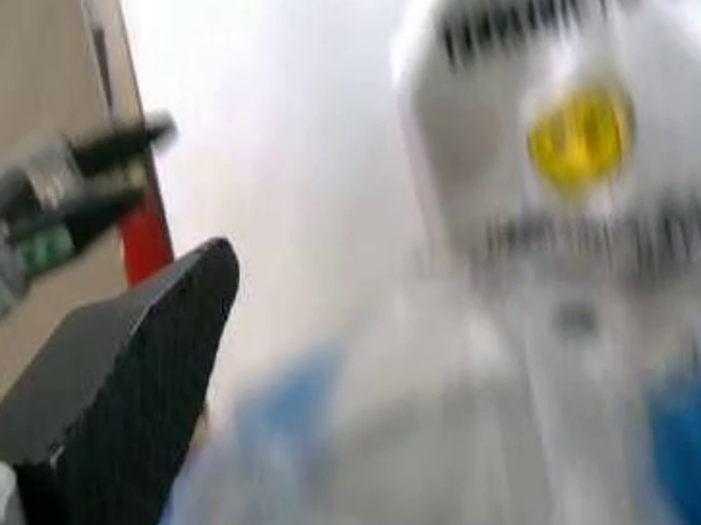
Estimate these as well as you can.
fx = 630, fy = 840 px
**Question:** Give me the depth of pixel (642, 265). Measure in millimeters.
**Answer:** ~424 mm

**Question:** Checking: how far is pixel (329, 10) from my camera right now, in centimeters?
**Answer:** ~67.7 cm

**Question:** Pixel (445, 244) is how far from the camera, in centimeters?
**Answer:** ~56.5 cm

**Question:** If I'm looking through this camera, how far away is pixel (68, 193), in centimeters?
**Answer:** ~37.4 cm

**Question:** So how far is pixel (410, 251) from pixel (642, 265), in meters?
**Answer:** ~0.273 m

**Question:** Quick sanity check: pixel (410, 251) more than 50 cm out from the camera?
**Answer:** Yes

